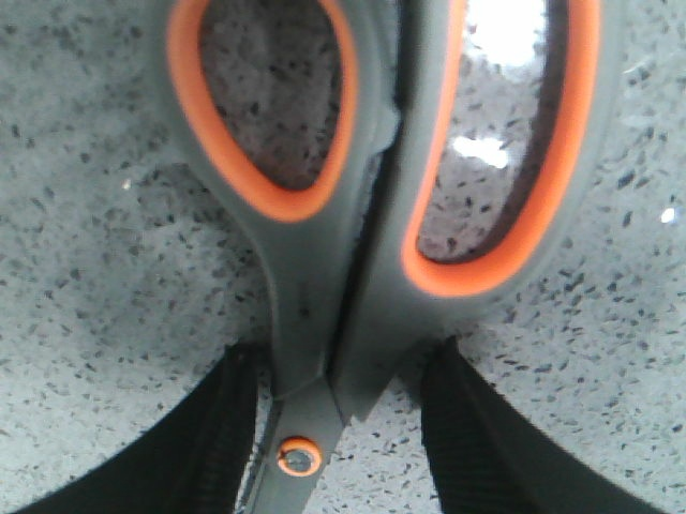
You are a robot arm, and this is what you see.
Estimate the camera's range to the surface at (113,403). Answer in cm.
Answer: roughly 13.3 cm
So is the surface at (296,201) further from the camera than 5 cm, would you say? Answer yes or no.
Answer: yes
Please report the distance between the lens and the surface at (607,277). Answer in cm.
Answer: roughly 11.2 cm
